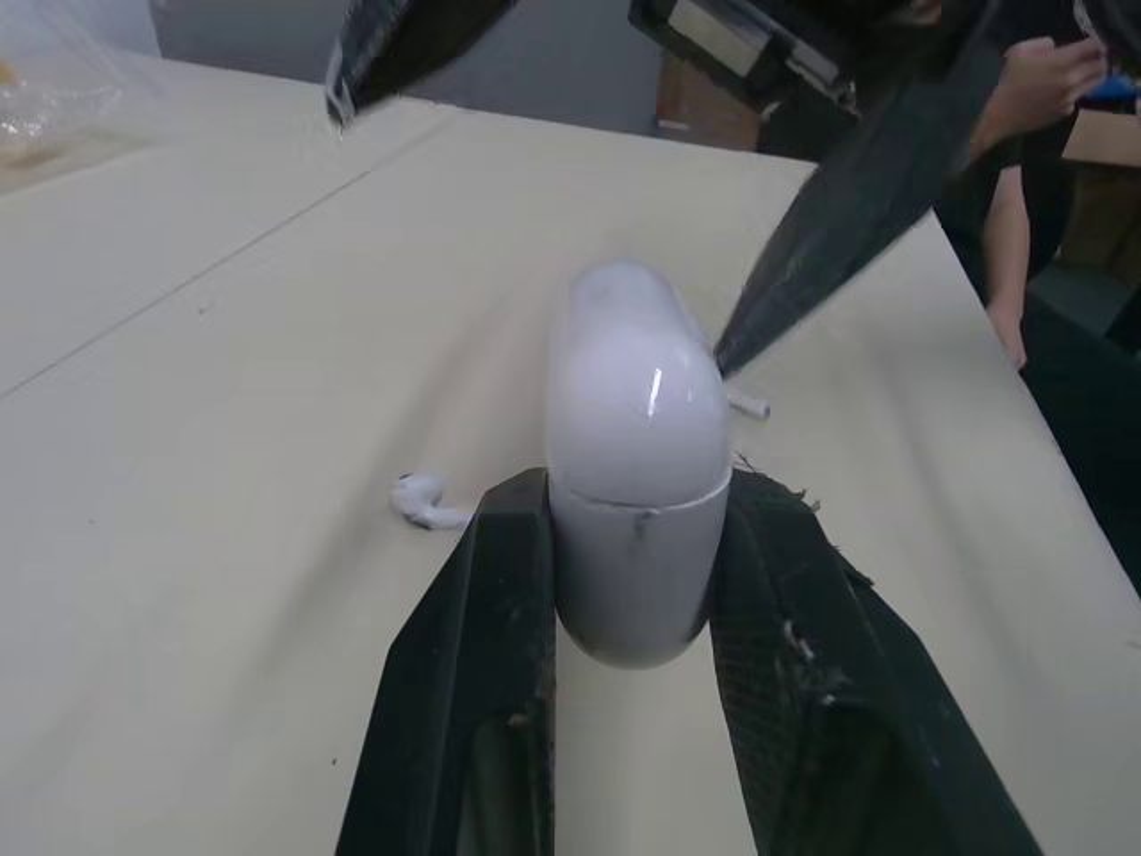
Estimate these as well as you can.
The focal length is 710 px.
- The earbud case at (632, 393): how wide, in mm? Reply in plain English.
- The physical width of the earbud case at (632, 393) comes out to 19 mm.
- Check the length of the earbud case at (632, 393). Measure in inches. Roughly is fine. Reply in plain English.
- Based on the photo, the length of the earbud case at (632, 393) is estimated at 2 in.
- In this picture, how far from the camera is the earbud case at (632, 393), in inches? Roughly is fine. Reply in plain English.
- Looking through the camera, the earbud case at (632, 393) is about 3 in away.
